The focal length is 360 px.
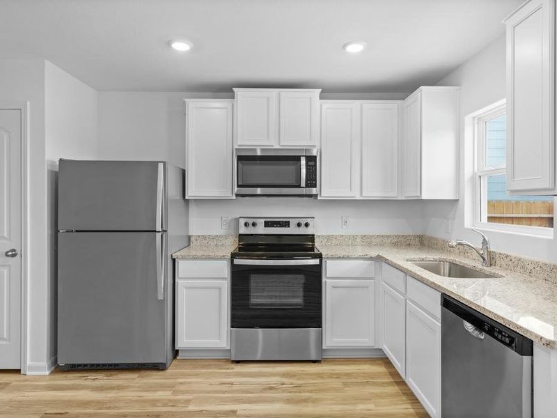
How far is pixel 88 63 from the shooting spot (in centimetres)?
288

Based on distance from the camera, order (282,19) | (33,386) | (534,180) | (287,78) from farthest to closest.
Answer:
(287,78), (33,386), (282,19), (534,180)

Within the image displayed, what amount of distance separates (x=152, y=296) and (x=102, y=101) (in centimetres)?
208

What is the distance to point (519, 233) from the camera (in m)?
2.28

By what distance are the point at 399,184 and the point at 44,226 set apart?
3.02m

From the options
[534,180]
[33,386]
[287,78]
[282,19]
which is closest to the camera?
[534,180]

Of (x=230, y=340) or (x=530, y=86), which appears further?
(x=230, y=340)

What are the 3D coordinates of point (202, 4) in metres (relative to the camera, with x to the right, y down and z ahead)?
(-0.42, -1.15, 2.02)

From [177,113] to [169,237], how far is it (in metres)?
1.41

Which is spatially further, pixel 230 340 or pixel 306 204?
pixel 306 204

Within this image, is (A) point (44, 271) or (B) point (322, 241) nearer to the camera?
(A) point (44, 271)

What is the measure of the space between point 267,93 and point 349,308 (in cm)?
201

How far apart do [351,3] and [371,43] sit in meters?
0.55

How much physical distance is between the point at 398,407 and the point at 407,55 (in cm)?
247

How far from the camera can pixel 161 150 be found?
11.9 feet

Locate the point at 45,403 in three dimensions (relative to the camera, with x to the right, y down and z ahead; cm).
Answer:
(-153, 128, 237)

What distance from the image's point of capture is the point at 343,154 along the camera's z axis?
11.0 ft

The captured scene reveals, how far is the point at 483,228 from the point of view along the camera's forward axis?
2.71 metres

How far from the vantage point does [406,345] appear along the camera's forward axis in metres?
2.41

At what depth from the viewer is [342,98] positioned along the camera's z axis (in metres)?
3.66

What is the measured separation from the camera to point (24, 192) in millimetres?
2767

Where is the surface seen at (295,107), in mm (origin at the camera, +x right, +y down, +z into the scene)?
(154, -915, 3260)

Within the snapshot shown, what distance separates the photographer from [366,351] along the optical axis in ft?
10.2
